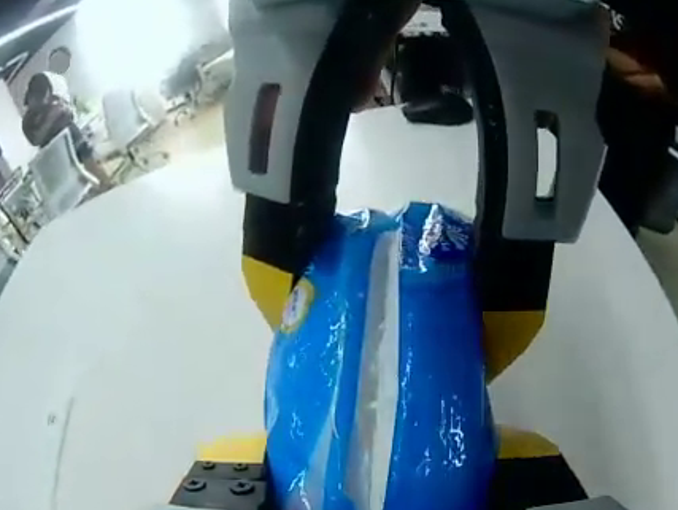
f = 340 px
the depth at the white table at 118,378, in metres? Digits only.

0.251

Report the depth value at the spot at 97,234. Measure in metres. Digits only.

0.473

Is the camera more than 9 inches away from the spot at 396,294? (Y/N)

N

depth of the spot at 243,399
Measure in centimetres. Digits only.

21.2

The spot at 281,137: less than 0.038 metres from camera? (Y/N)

N

